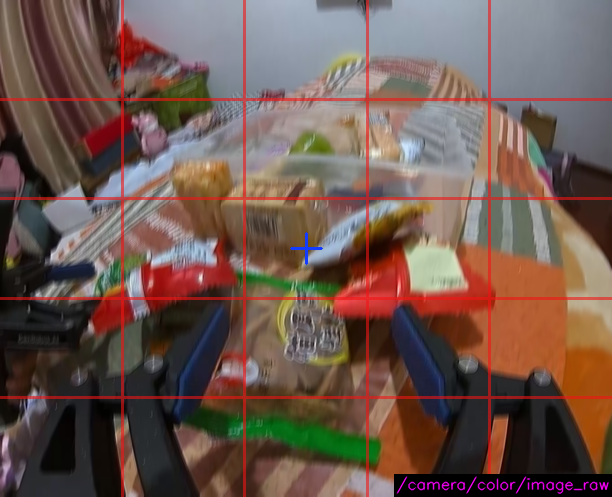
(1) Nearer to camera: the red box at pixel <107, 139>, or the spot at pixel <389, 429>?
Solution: the spot at pixel <389, 429>
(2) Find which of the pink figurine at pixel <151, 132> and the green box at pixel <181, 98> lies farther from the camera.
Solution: the green box
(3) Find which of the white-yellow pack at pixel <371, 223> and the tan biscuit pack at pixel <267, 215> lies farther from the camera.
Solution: the tan biscuit pack
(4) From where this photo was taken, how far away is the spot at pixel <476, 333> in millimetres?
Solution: 141 mm
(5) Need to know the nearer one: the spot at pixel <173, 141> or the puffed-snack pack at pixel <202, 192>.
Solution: the puffed-snack pack at pixel <202, 192>
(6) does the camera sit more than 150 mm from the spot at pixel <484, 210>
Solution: yes
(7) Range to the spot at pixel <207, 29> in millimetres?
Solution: 1321 mm
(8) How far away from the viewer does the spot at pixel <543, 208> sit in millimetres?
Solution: 214 mm
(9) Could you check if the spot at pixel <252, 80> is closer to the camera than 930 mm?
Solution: no
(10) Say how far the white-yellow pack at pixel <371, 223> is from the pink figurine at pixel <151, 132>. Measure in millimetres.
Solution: 1157 mm
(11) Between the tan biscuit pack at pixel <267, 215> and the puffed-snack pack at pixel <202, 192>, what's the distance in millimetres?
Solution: 59 mm
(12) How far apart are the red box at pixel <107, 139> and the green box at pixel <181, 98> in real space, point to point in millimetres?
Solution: 674 mm
